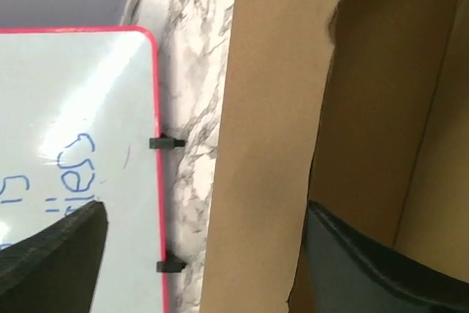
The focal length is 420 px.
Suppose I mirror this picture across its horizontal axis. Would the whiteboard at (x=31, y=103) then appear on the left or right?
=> left
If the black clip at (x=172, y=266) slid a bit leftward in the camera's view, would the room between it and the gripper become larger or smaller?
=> larger
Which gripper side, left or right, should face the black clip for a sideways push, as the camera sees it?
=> left
